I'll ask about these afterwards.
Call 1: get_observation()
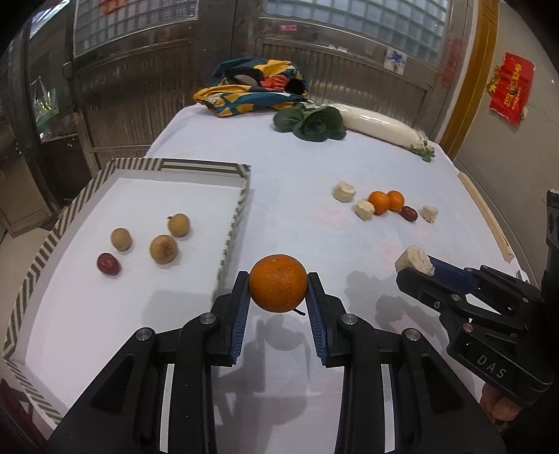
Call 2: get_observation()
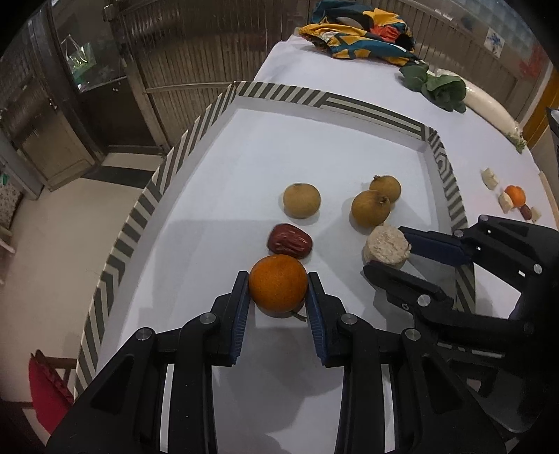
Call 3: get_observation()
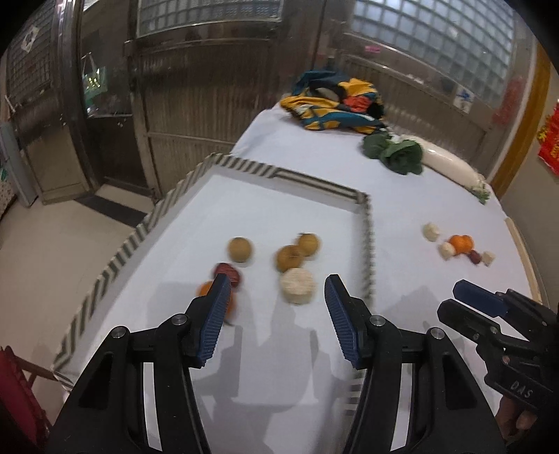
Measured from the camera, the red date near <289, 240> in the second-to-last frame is 12.4 cm away.
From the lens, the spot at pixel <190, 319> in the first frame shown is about 15.9 cm away.
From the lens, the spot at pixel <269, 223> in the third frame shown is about 25.2 cm away.
